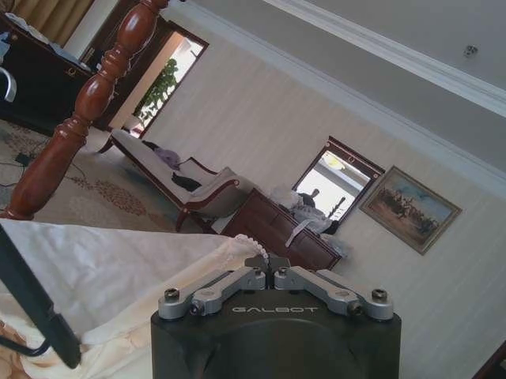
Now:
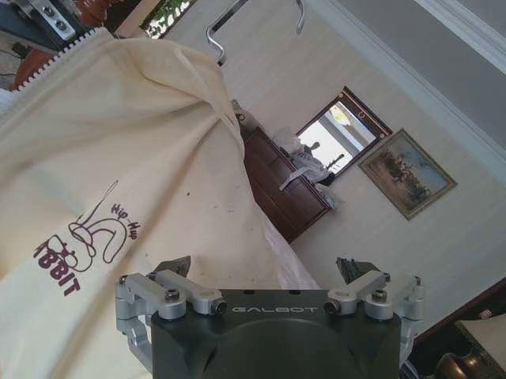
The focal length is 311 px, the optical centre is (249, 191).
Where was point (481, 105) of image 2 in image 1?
[462, 132]
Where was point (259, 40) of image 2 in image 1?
[242, 108]
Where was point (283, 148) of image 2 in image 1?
[282, 205]
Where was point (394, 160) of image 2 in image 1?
[393, 197]
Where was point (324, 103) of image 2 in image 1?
[314, 155]
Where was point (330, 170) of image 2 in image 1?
[333, 217]
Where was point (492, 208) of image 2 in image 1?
[504, 228]
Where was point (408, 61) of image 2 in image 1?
[383, 103]
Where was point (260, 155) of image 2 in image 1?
[260, 215]
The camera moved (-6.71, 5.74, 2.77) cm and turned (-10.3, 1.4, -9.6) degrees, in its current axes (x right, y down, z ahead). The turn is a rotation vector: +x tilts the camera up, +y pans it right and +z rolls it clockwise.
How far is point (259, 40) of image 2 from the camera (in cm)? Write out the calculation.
In image 1: (242, 108)
Lens distortion: small
With the camera's turn undone = (242, 108) rotated by (10.3, -1.4, 9.6) degrees = (253, 44)
Shift in x = 253 − 259 = -6 px, too small to triangulate
Depth by eye ≈ 393.4 cm
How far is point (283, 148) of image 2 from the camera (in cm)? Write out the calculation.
In image 1: (282, 205)
Lens distortion: small
With the camera's turn undone = (282, 205) rotated by (10.3, -1.4, 9.6) degrees = (276, 154)
Shift in x = 276 − 283 = -7 px, too small to triangulate
Depth by eye ≈ 338.7 cm
